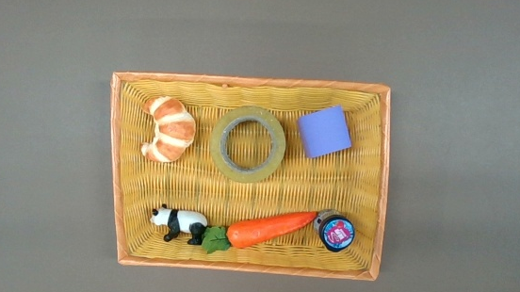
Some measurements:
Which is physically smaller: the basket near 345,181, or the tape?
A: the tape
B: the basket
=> A
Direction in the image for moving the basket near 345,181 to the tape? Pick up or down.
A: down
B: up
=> B
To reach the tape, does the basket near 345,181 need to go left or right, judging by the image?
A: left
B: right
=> A
